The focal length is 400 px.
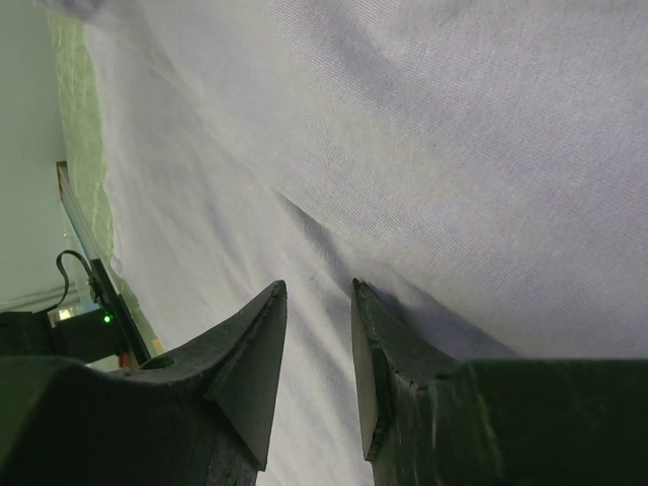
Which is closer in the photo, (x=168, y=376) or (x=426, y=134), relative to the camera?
(x=168, y=376)

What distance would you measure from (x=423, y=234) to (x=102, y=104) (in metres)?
0.357

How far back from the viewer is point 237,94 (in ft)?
0.600

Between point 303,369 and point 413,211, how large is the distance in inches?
4.35

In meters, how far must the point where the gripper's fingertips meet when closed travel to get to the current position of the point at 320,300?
0.023

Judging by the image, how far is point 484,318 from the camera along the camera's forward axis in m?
0.113

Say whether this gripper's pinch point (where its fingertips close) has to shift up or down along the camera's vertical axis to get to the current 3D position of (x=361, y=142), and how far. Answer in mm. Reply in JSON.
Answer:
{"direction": "up", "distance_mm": 51}

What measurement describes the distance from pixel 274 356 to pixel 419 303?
0.050m

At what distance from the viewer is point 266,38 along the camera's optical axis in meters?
0.158

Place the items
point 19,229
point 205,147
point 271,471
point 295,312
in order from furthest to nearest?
point 19,229 → point 271,471 → point 205,147 → point 295,312

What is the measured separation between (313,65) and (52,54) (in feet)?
1.795

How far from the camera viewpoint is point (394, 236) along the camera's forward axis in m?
0.131

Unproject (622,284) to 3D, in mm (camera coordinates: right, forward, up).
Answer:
(63, 86, -9)

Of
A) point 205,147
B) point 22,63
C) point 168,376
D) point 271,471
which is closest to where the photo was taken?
point 168,376

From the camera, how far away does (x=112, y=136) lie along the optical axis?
0.356 m

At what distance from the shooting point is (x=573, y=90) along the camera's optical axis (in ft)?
0.278

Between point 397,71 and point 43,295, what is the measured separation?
34.52 inches

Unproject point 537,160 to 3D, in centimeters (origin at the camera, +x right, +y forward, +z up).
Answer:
(4.8, 9.3, 1.9)

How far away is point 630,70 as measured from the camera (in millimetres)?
77

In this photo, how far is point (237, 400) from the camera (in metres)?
0.081

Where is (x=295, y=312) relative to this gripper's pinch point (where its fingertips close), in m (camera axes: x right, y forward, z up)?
(-0.012, 0.039, -0.015)

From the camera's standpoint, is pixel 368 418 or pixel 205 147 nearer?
pixel 368 418

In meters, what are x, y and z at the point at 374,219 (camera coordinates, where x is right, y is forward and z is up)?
(0.014, 0.135, 0.007)

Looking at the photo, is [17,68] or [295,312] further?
[17,68]

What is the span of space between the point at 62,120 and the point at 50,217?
0.226 meters

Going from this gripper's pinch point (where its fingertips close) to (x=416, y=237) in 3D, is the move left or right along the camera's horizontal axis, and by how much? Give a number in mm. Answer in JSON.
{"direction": "right", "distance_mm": 32}

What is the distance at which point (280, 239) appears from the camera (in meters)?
0.183
